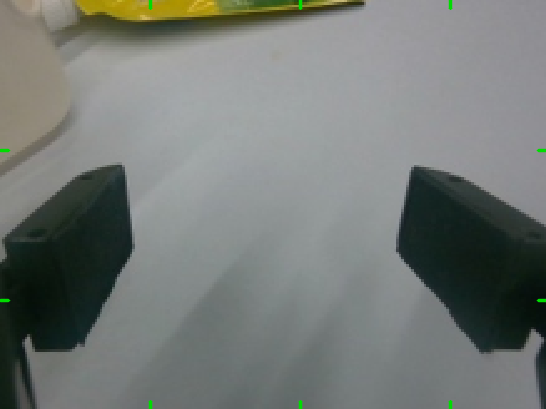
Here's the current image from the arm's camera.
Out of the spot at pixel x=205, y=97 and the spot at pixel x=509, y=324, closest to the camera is the spot at pixel x=509, y=324.
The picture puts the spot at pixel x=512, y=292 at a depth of 3.0 inches.
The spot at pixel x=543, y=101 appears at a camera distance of 7.6 inches.
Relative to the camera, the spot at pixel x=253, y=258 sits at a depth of 5.4 inches.
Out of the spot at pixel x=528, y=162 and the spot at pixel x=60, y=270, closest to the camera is the spot at pixel x=60, y=270.
